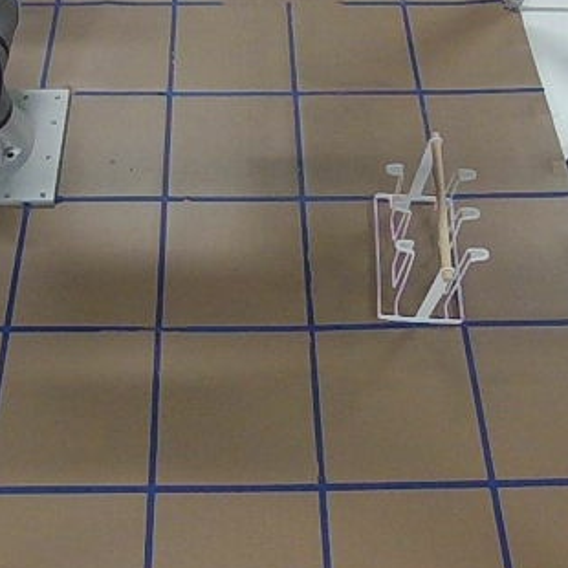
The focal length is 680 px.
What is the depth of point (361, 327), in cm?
106.0
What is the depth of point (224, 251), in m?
1.132
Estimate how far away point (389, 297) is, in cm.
107.7
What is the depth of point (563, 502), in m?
0.929
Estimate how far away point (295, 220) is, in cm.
115.5
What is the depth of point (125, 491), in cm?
94.3
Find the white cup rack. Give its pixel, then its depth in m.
(422, 264), 1.108 m
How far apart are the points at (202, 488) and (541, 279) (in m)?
0.629
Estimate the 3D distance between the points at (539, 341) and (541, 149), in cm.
37.5
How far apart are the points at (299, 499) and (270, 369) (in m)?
0.190
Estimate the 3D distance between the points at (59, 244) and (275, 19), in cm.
65.0
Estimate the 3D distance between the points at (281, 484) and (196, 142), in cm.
61.2
